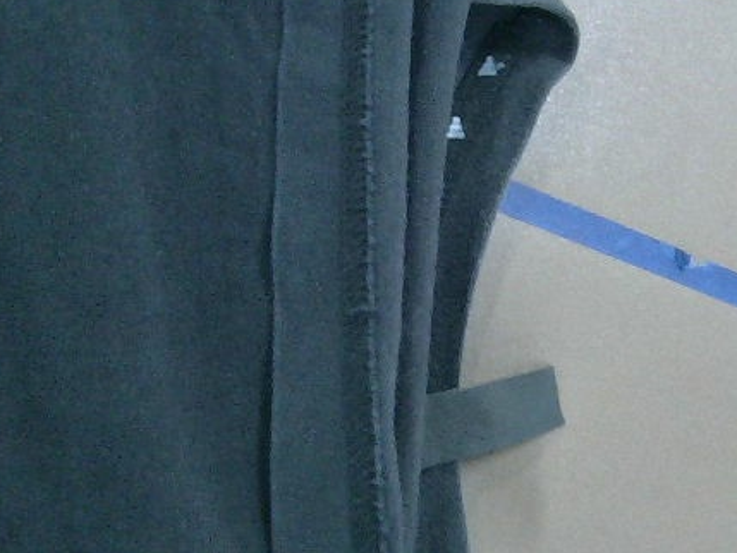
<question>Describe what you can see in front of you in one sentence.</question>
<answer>A dark grey-green piece of fabric with a stitched seam and a short strip sticking out lies on a pale beige surface, with a line of blue tape on the right.</answer>
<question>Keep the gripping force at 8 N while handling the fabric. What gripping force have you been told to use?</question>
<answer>8 N</answer>
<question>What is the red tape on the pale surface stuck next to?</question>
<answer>The tape on the pale surface is blue, not red, and it runs up to the edge of the dark fabric.</answer>
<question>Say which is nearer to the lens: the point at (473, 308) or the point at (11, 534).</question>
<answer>the point at (11, 534)</answer>
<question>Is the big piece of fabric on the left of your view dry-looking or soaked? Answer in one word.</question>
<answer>Dry</answer>
